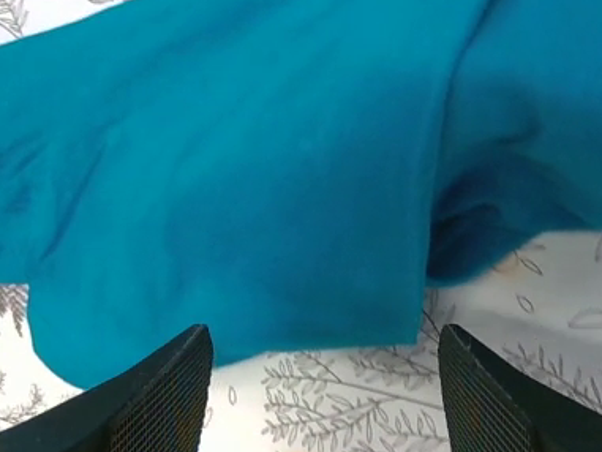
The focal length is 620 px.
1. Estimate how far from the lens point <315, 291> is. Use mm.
Roughly 173 mm from the viewpoint.
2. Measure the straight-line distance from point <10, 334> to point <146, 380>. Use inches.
They're about 8.1 in apart.
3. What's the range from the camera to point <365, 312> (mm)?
Close to 172 mm.
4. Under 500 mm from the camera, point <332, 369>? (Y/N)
Y
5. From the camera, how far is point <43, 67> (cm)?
Close to 22.7 cm.
